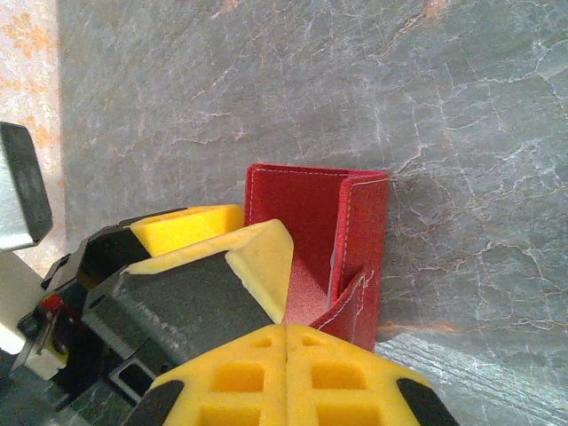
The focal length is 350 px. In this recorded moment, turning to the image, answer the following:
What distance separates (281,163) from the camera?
0.810ft

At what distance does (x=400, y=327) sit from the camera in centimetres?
19.9

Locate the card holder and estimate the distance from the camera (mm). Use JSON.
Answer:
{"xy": [311, 213], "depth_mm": 185}

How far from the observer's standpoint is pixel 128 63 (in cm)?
37.9

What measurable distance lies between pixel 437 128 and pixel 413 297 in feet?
0.30

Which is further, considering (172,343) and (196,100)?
(196,100)

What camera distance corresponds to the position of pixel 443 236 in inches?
7.09

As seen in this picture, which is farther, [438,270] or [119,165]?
[119,165]

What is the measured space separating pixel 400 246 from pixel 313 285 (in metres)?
0.05

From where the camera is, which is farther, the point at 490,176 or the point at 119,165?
the point at 119,165

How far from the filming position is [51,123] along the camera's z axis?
53.6cm

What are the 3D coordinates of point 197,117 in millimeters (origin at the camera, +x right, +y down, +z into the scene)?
(-80, -82, 306)

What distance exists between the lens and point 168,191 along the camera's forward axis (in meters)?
0.34

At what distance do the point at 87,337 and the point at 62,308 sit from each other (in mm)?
14

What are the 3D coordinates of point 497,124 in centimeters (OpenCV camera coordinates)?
(9.8, -4.0, 16.1)

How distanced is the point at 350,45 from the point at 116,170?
0.32 m

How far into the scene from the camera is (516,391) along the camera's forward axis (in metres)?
0.16

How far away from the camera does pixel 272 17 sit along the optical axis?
0.24 metres
